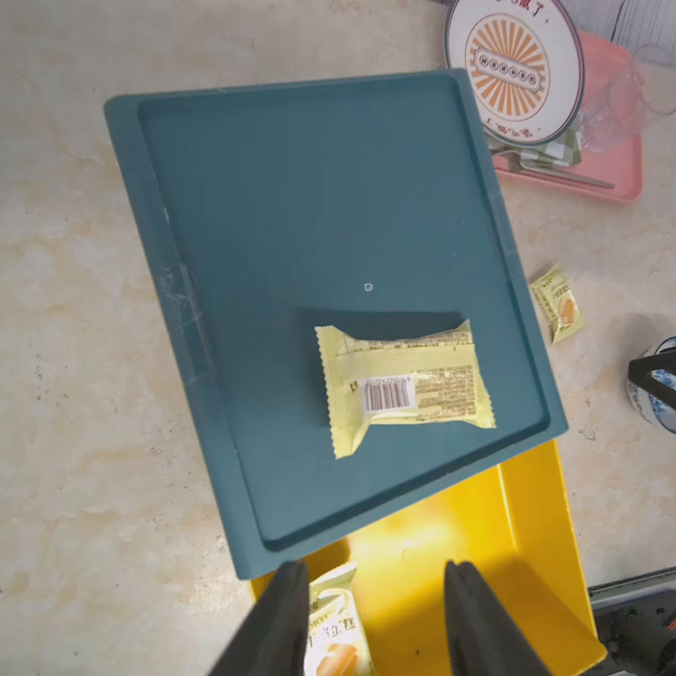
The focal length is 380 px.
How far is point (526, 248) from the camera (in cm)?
49.1
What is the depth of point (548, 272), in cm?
48.3
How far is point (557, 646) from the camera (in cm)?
23.6
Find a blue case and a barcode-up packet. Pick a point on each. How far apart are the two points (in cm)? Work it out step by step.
Blue case: pixel (306, 191), depth ≈ 18.4 cm
Barcode-up packet: pixel (415, 381), depth ≈ 17.7 cm
Difference across the image ≈ 10.1 cm
Depth difference = 18.4 - 17.7 = 0.7 cm
Total distance = √(difference across the image² + depth difference²) = √(10.1² + 0.7²) = 10.1 cm
